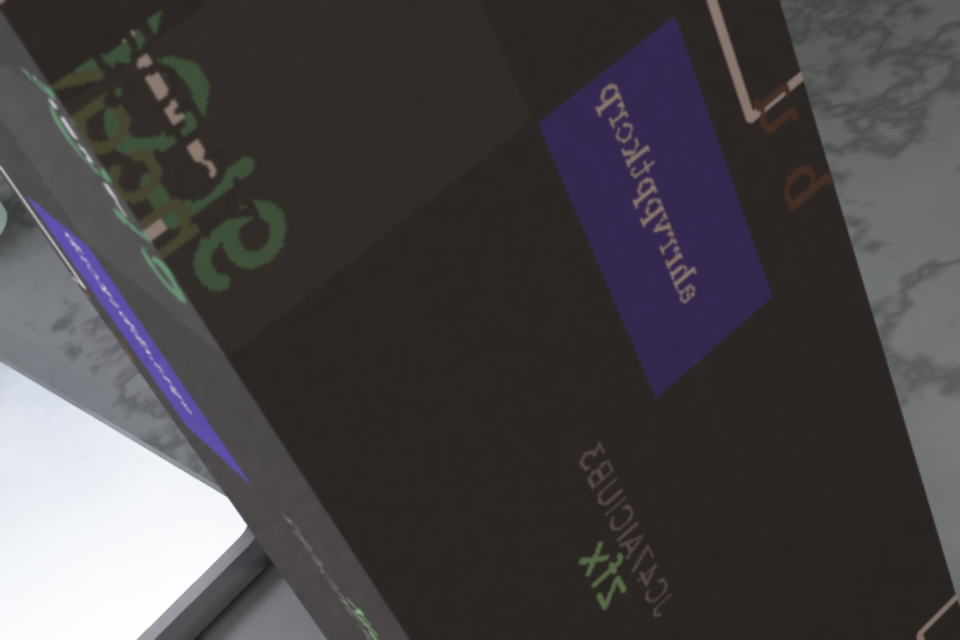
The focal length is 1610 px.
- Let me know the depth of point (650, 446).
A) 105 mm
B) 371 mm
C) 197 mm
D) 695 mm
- C) 197 mm
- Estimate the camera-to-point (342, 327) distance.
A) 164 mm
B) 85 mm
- A) 164 mm
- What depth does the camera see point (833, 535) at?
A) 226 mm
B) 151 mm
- A) 226 mm
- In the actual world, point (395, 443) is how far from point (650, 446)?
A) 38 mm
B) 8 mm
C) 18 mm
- A) 38 mm
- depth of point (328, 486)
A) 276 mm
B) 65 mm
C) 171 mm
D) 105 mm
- C) 171 mm
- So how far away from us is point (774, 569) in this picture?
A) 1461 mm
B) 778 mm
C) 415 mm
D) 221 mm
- D) 221 mm
